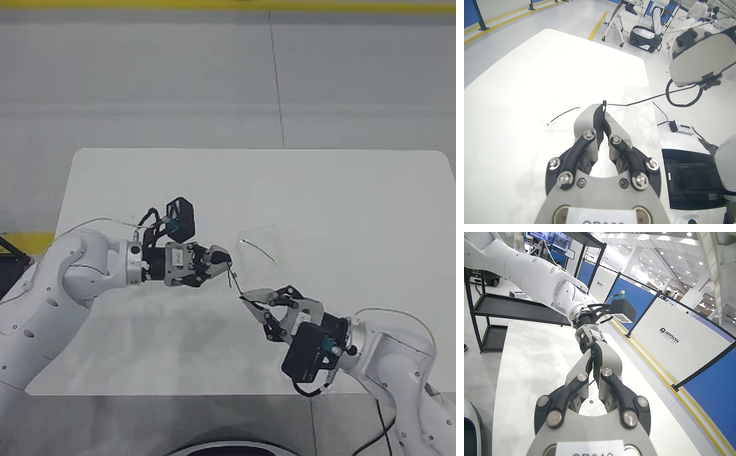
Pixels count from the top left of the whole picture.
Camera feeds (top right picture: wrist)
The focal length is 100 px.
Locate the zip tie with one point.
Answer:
(604, 103)

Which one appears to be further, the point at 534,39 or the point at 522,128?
the point at 534,39

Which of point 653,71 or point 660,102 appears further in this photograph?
point 653,71

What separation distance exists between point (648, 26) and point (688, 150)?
14.383 ft

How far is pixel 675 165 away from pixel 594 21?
3450 mm

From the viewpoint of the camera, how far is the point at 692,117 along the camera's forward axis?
144.1 centimetres

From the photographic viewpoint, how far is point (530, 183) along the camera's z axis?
7.30 inches

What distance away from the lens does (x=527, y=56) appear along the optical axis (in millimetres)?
373

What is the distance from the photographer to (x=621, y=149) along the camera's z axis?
0.082 metres

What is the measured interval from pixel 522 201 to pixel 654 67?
2.358 metres

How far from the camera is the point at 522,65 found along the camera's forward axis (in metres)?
0.342

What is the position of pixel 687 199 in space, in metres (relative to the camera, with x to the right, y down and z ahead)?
(0.485, 0.502, 0.518)

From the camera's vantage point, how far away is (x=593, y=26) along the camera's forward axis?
2373 mm

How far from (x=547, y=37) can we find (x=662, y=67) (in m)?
2.232

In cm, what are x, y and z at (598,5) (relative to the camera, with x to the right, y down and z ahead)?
(-17.8, -419.2, 371.6)

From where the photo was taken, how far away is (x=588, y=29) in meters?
2.208

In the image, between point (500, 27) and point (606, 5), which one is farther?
point (606, 5)

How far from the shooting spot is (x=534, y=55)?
0.384m
